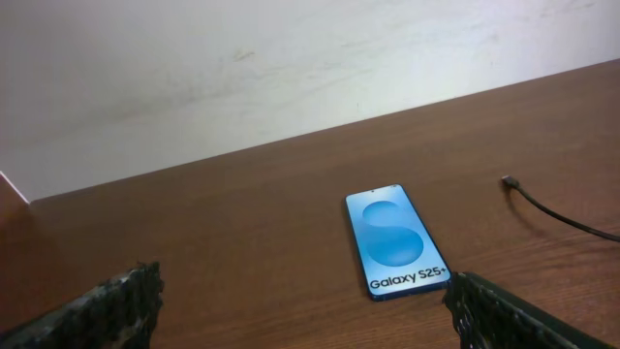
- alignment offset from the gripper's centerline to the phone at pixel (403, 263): right 8.9 cm and down 13.6 cm
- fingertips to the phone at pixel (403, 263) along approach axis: 16.2 cm
